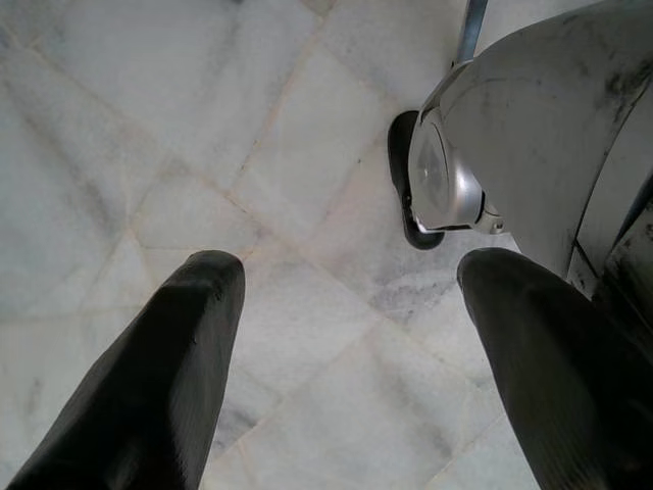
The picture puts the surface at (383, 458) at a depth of 69.6 cm.
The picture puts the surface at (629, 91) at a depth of 8.8 cm.
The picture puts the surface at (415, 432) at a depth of 67.9 cm.
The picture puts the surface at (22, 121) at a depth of 64.3 cm.
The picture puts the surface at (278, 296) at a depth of 65.2 cm.
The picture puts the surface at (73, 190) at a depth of 65.7 cm.
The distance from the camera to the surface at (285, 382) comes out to 68.5 cm.
